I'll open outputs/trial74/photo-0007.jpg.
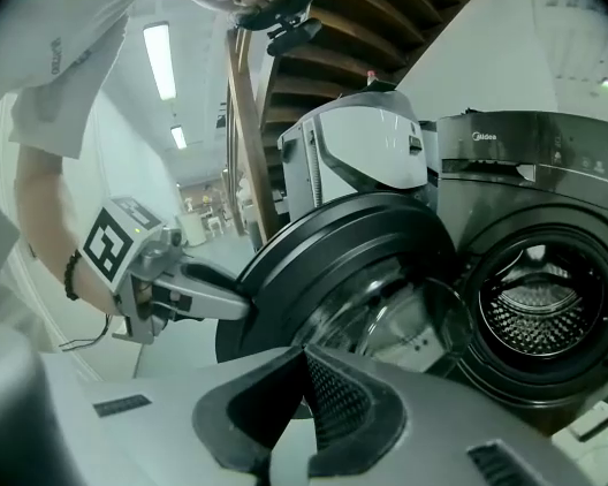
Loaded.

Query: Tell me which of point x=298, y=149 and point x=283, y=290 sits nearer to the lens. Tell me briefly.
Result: Point x=283, y=290 is nearer.
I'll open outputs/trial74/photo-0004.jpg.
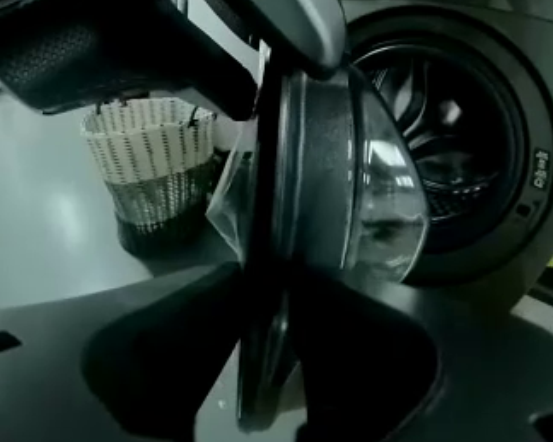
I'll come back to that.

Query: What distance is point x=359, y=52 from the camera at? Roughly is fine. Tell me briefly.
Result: It's about 36 cm away.
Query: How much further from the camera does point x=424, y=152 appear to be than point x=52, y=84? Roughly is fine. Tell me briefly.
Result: Point x=424, y=152 sits 68 cm further back.
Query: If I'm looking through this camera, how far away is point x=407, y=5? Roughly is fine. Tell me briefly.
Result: Estimated at 27 cm.
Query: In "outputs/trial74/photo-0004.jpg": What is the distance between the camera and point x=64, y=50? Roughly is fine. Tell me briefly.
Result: It's roughly 5 cm from the lens.
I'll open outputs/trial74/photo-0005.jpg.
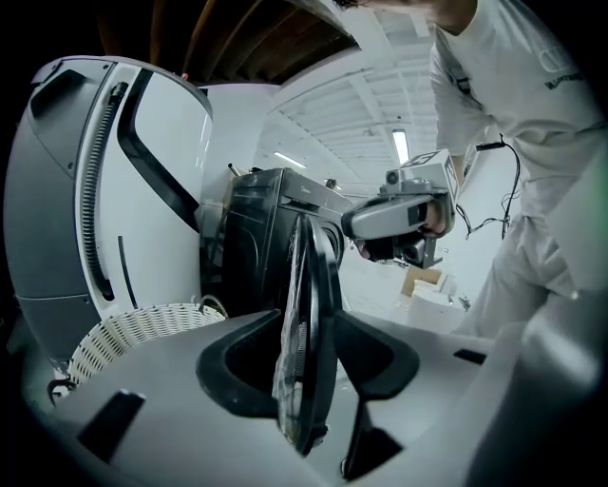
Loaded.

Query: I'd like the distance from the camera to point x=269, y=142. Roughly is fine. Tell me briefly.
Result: Looks like 337 cm.
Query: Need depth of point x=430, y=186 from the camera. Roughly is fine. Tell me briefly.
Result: The camera is 13 cm from point x=430, y=186.
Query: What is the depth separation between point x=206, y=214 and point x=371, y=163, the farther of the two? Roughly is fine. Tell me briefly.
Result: by 231 cm
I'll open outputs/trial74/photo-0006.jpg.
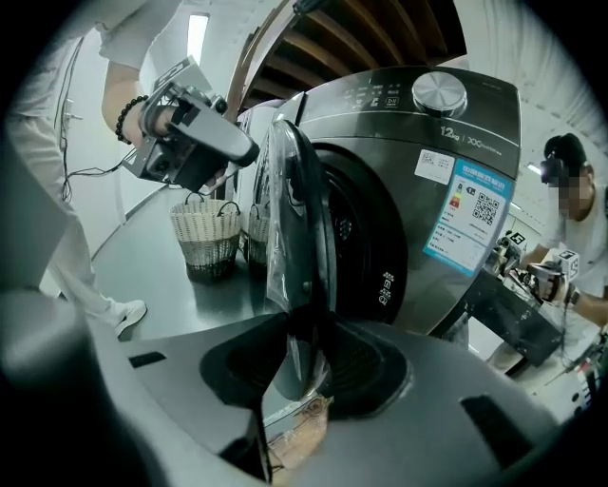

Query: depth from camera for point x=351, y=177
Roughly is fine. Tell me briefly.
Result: The camera is 21 cm from point x=351, y=177.
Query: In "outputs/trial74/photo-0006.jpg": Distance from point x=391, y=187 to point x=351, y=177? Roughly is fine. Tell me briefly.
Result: Somewhere around 7 cm.
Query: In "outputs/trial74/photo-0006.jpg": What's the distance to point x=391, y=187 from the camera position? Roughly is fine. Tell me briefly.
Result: The depth is 16 cm.
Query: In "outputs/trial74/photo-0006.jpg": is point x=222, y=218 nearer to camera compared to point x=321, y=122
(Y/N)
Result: N
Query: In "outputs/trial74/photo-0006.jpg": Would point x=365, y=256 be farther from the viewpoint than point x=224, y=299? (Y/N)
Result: N
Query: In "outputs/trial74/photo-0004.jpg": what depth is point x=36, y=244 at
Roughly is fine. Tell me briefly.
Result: Its depth is about 76 cm.
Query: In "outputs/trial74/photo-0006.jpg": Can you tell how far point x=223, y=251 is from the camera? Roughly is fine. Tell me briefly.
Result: Roughly 73 cm from the viewpoint.
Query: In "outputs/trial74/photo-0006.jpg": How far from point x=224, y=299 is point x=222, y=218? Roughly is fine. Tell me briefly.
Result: It comes to 42 cm.
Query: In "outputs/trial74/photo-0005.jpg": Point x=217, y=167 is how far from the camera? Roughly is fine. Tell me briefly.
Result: Close to 136 cm.
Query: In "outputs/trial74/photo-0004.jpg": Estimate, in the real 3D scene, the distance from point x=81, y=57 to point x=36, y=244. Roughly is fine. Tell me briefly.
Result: Straight line: 107 cm.
